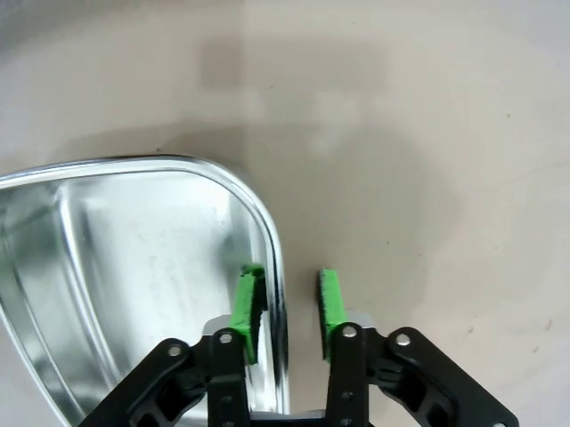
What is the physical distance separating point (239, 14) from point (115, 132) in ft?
0.245

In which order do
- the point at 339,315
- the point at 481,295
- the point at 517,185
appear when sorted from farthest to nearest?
the point at 481,295, the point at 517,185, the point at 339,315

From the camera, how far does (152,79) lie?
0.399ft

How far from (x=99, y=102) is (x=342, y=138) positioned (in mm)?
111

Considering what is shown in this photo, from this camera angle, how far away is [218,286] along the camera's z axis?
0.151m

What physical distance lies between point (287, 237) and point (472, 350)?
0.144 metres

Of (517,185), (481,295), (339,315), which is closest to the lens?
(339,315)

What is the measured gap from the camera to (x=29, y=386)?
19.3 centimetres

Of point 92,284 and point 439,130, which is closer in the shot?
point 439,130

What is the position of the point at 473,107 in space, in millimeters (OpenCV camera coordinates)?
(86, -52, 125)

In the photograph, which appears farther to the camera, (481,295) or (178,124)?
(481,295)

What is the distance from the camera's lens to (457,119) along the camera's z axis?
0.417 ft

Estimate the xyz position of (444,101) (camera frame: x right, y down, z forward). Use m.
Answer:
(0.071, -0.053, 0.125)

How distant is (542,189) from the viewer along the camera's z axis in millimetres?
137

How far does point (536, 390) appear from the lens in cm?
19.6

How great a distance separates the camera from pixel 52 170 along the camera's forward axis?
4.48 inches

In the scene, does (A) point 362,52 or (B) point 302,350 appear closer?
(A) point 362,52

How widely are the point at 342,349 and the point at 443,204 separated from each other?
8.8 centimetres

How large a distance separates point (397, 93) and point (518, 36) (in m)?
0.080

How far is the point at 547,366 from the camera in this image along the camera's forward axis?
18.6 cm

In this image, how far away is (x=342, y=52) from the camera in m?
0.119

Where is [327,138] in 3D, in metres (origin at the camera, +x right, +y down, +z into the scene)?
(0.017, -0.034, 0.131)

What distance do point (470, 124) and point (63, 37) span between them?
199mm
